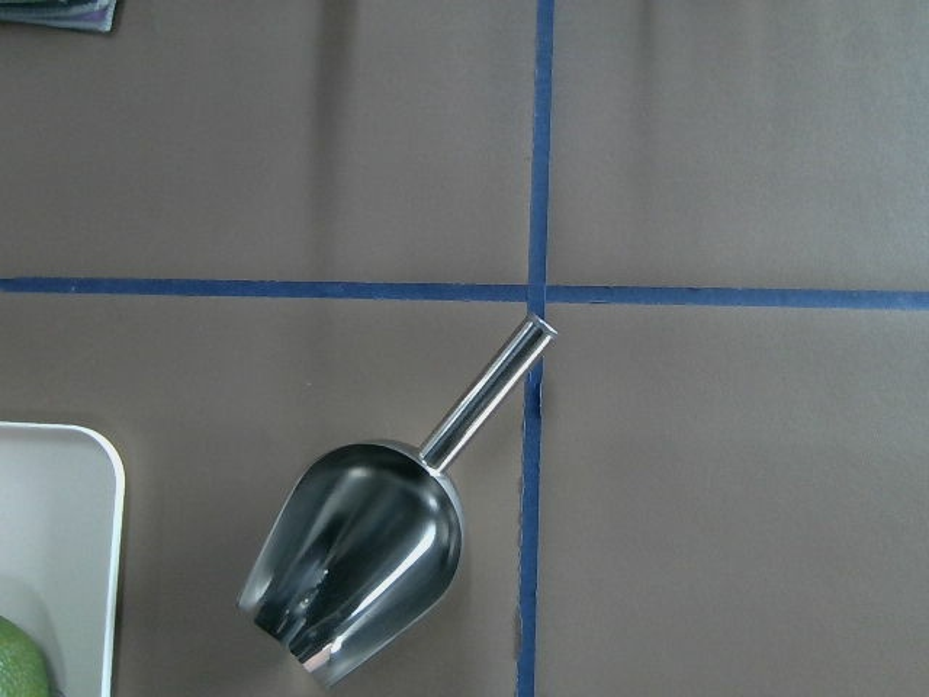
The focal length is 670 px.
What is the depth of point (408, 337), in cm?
39.9
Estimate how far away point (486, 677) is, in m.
0.38
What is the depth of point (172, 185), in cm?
42.1
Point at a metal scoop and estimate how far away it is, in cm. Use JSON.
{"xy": [359, 555], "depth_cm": 35.7}
